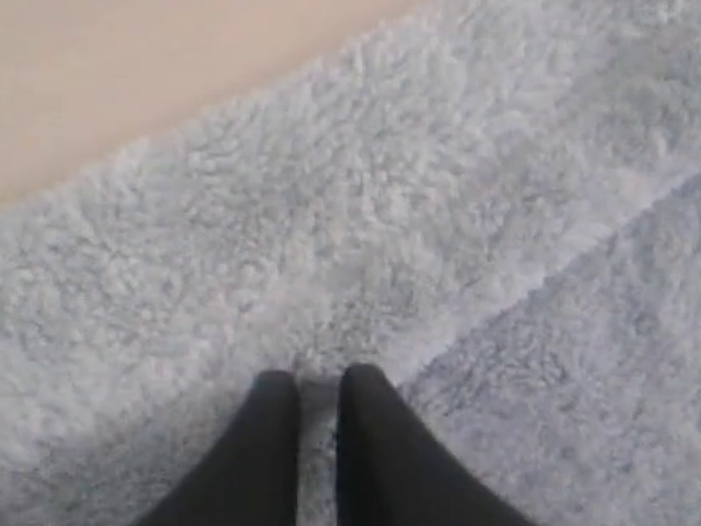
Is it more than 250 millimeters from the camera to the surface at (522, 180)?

Nope

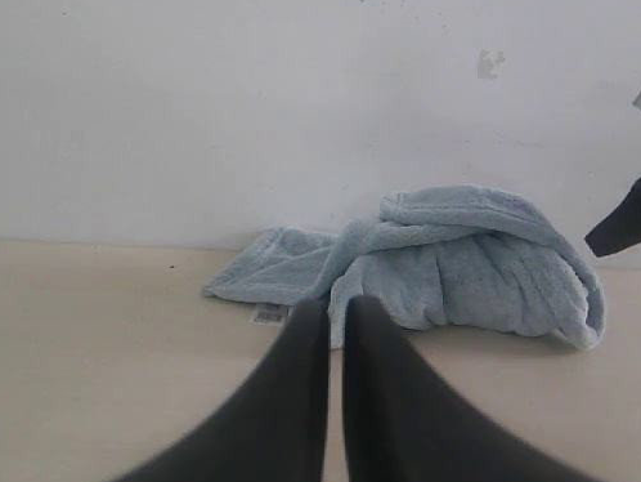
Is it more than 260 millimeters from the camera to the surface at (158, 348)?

Yep

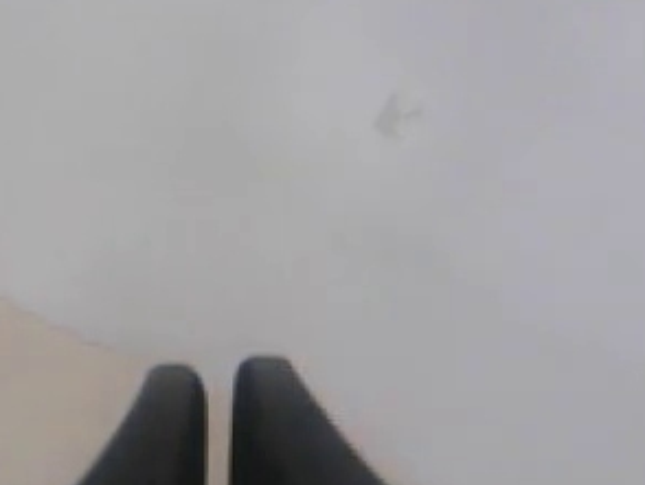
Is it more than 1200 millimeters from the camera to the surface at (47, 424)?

Nope

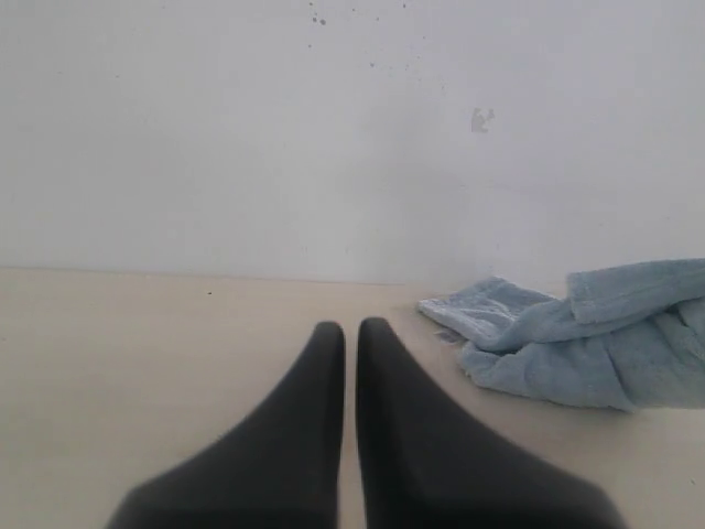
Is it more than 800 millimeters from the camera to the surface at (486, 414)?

Nope

